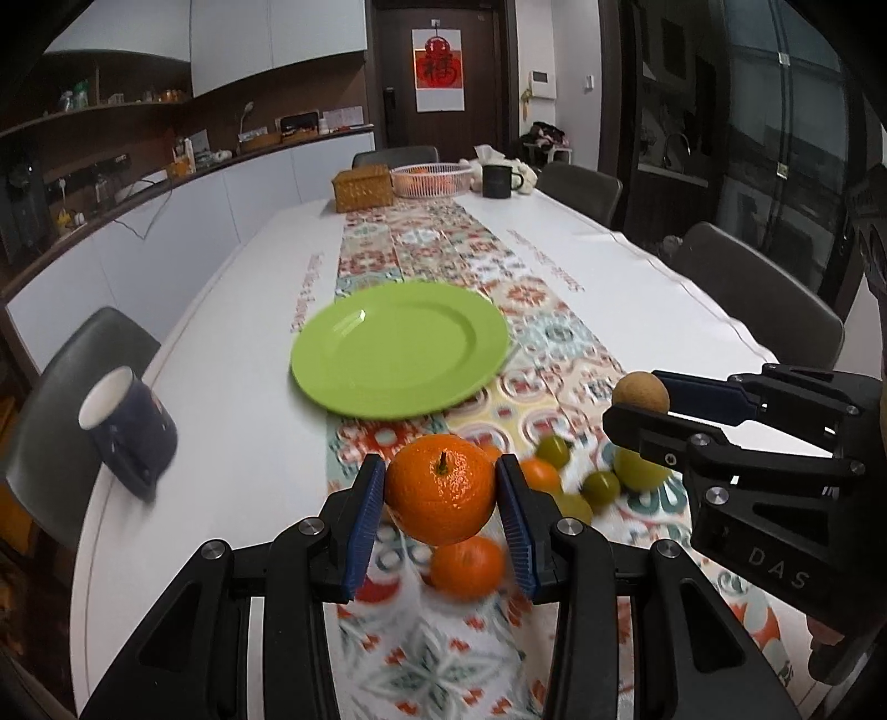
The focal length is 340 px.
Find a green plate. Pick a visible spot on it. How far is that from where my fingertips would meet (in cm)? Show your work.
Where the fingertips would meet: pixel (439, 465), depth ≈ 13.1 cm
Green plate: pixel (392, 351), depth ≈ 34.3 cm
Forward = object depth - fingertip depth = 34.3 - 13.1 = 21.2 cm
Right of the fingertips ≈ -4.7 cm
Down from the fingertips ≈ -6.0 cm
Straight-line distance = √(forward² + right² + down²) = √(21.2² + (-4.7)² + (-6.0)²) = 22.5 cm
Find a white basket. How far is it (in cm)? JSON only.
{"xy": [429, 178], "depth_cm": 84.3}
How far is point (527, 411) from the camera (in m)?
0.281
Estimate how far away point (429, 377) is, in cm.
31.1
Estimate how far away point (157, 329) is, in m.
0.899
